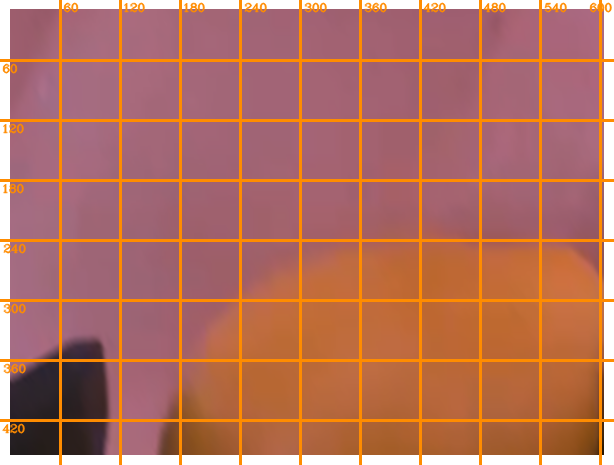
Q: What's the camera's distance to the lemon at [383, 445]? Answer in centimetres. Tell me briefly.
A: The z-distance from the camera to the lemon at [383, 445] is 8.5 centimeters.
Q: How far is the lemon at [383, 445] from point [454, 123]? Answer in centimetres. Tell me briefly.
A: Point [454, 123] lies at a distance from the lemon at [383, 445] of about 4.5 centimeters.
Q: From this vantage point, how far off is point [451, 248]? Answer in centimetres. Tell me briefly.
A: Seen from the camera, point [451, 248] lies at a depth of 10.3 centimeters.
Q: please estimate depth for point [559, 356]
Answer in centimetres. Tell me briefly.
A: Measured from the camera, point [559, 356] is 9.4 centimeters away.
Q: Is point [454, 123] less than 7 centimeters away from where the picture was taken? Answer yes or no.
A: No
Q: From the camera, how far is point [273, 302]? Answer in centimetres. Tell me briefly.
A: The camera sees point [273, 302] at a depth of 9.6 centimeters.
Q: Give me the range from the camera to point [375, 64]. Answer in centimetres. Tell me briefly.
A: The distance between the lens and point [375, 64] is 11.2 centimeters.
